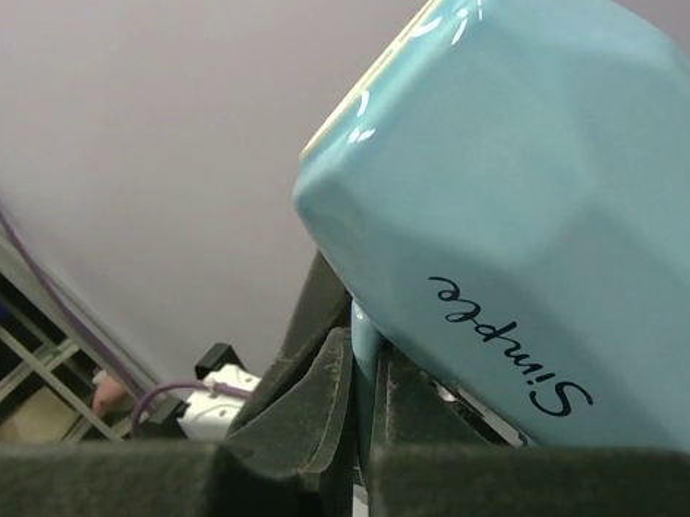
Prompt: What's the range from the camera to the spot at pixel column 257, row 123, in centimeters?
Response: 67.0

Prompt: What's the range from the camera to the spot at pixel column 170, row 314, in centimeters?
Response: 75.7

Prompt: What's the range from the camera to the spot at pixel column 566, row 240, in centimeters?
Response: 8.1

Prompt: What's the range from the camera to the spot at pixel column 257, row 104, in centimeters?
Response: 66.3

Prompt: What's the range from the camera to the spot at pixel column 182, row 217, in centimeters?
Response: 71.3

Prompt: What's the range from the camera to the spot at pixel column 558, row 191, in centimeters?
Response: 8.0

